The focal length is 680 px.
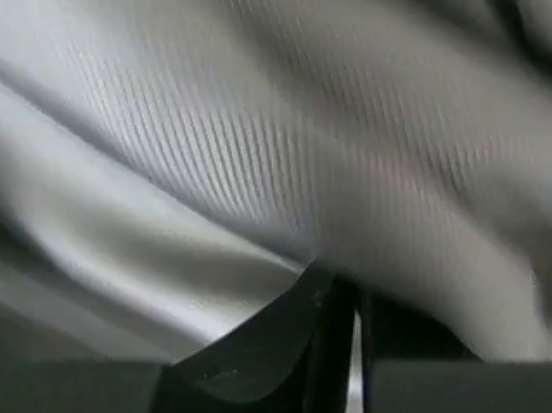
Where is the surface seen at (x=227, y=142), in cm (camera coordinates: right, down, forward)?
(-0.7, -0.9, 9.9)

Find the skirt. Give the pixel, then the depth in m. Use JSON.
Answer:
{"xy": [338, 59], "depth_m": 0.095}

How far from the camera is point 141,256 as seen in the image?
0.14m

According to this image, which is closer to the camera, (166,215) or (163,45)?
(163,45)

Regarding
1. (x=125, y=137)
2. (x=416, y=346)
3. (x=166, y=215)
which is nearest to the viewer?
(x=416, y=346)

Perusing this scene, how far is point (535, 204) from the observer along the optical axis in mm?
104

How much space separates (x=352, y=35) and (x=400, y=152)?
0.72 inches

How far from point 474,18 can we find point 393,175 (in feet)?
0.09

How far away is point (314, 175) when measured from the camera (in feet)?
0.32

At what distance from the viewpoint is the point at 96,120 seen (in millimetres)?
105

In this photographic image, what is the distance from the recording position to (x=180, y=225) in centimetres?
13.5

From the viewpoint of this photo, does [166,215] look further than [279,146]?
Yes

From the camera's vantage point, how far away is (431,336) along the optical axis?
8.7 centimetres

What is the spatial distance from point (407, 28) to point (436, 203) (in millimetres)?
26

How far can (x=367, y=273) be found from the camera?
0.338 ft

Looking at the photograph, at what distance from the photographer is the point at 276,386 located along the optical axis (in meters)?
0.07

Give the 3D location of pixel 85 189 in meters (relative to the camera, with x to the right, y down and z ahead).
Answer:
(-0.035, -0.004, 0.136)

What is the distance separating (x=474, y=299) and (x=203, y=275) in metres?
0.06
